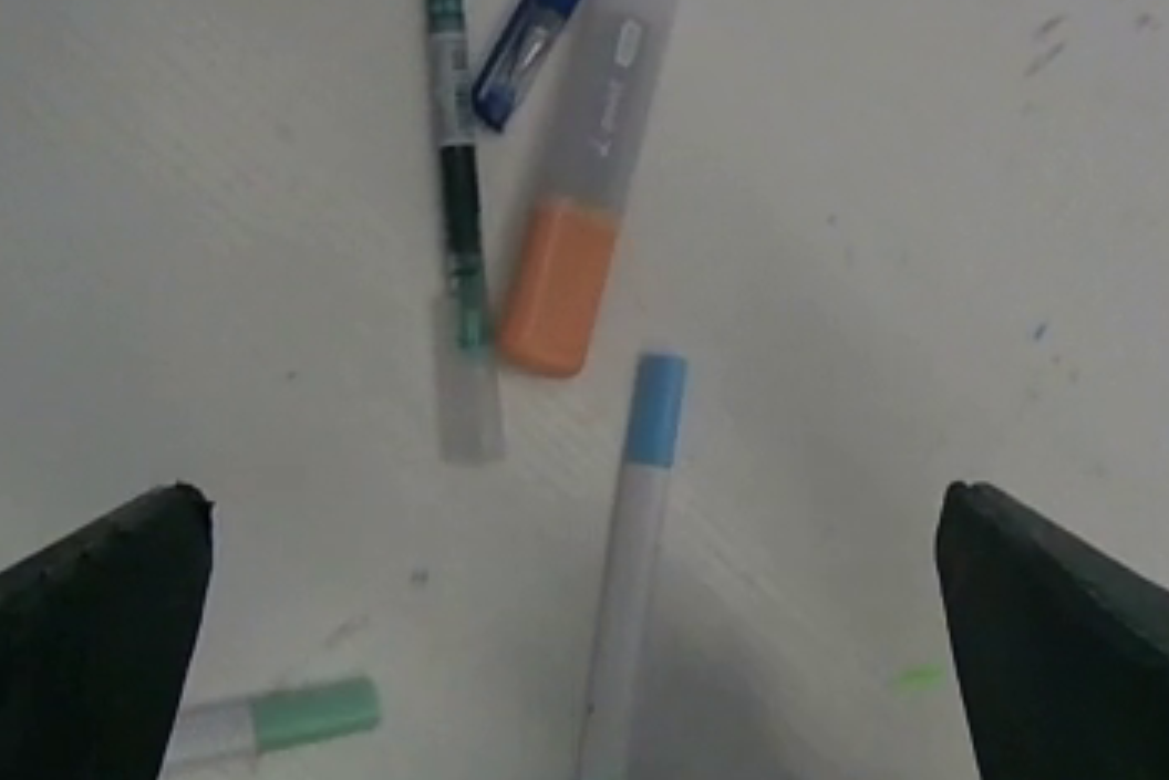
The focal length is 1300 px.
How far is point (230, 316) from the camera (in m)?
0.322
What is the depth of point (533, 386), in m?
0.345
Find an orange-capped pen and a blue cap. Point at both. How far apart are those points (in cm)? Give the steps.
Orange-capped pen: at (622, 24), depth ~ 35.9 cm
Blue cap: at (662, 373), depth ~ 35.4 cm
Offset across the image ~ 9.7 cm
Depth offset = 35.9 - 35.4 = 0.5 cm
Total distance = sqrt(offset across the image**2 + depth offset**2) = sqrt(9.7**2 + 0.5**2) = 9.7 cm
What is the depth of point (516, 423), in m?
0.344
